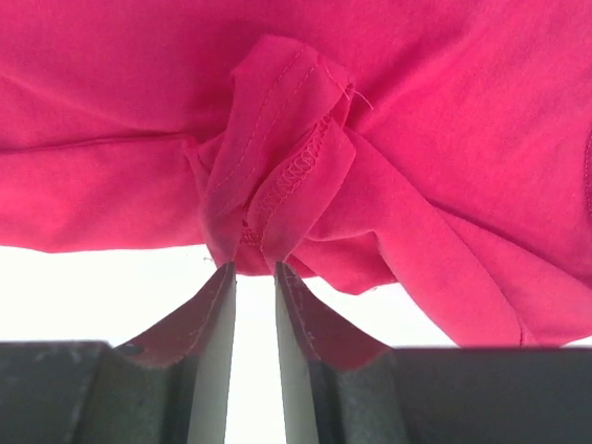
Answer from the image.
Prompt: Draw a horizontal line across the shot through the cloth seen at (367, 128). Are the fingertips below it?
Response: yes

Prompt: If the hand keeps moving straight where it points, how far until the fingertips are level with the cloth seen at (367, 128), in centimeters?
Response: about 5.8cm

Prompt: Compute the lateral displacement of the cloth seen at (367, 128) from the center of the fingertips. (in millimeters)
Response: right by 47mm

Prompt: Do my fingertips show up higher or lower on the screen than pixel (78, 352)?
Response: higher

